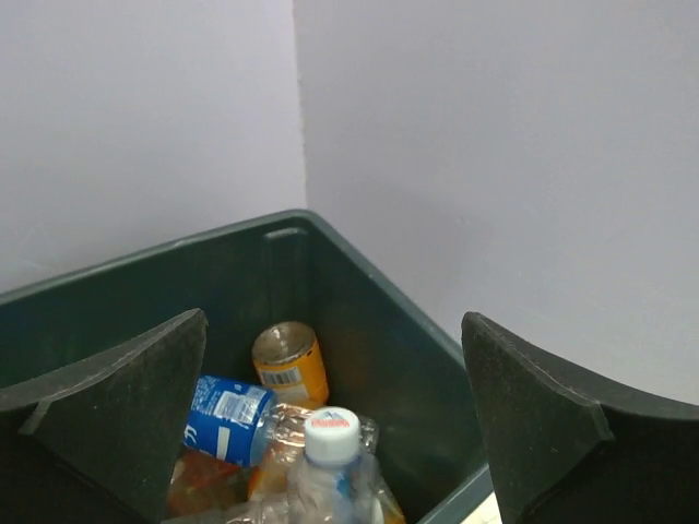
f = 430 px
Before grasping the bin at [256, 273], should you move the gripper right? No
Determine whether the bottle at [341, 468] is within 0.08 metres of the end-effector fingertips. No
Is the bin at [256, 273] beyond where the jaws end up after a 0.2 metres advance along their pointing direction? No
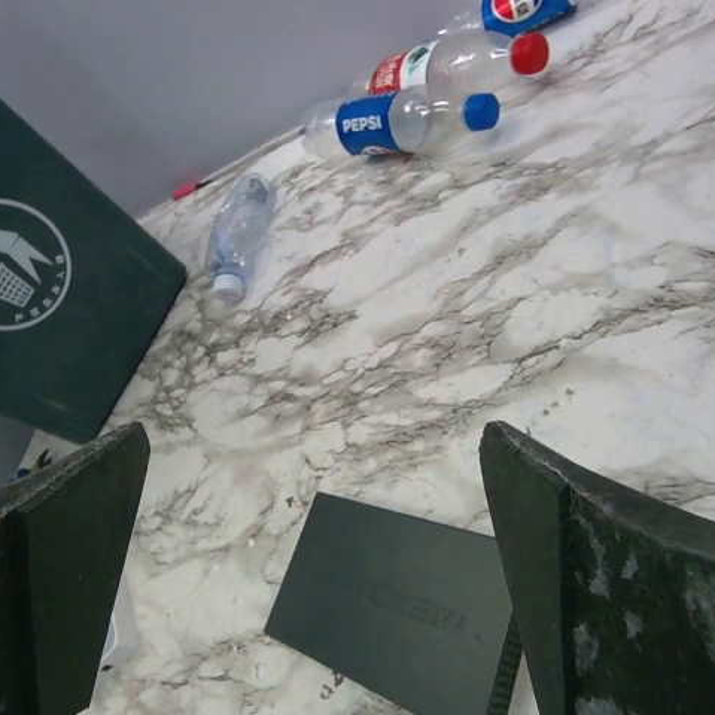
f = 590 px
Before grasping the blue cap, should you move the gripper right? Yes
Is the blue cap beyond where the jaws end up after a 0.3 metres advance along their pointing direction? Yes
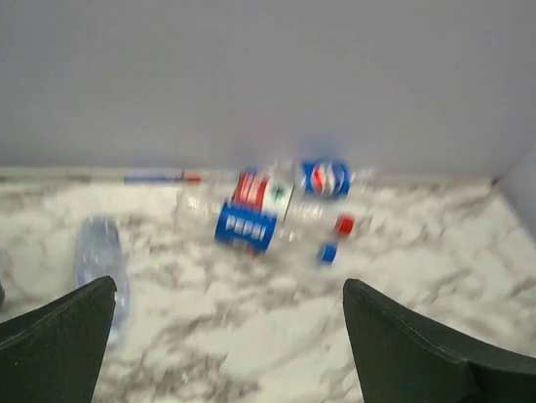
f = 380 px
Before grasping the blue cap at [327, 251], should you move the gripper right? Yes
Is the bottle at [246, 228] beyond where the jaws end up after a 0.2 metres advance along their pointing direction? Yes
